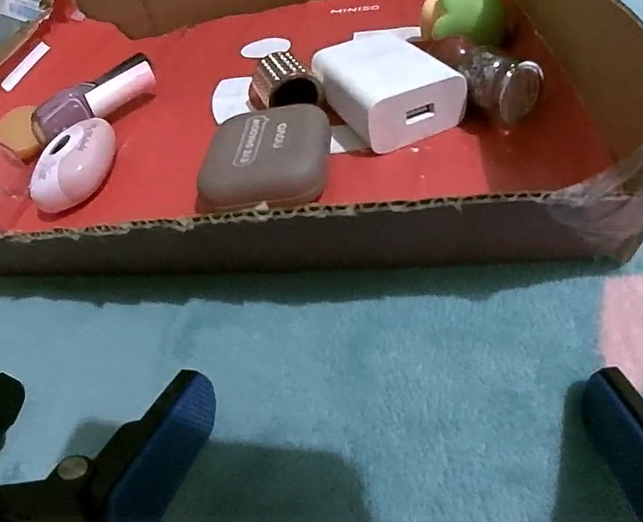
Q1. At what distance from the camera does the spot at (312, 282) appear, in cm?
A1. 14 cm

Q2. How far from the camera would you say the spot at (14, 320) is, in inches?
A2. 6 in

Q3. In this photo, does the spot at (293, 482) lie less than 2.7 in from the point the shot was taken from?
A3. No

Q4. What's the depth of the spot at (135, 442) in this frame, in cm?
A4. 8 cm

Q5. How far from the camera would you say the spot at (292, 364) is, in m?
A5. 0.13 m

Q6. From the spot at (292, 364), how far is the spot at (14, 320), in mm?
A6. 130 mm

